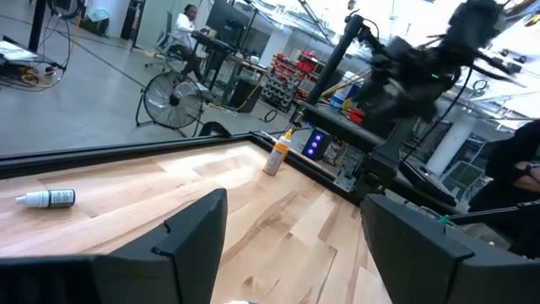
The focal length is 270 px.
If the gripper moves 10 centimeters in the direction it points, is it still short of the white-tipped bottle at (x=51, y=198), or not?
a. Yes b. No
a. Yes

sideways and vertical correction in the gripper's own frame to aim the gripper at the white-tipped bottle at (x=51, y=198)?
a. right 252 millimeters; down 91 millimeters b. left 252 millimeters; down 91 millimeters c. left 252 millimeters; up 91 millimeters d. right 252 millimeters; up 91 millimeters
b. left 252 millimeters; down 91 millimeters

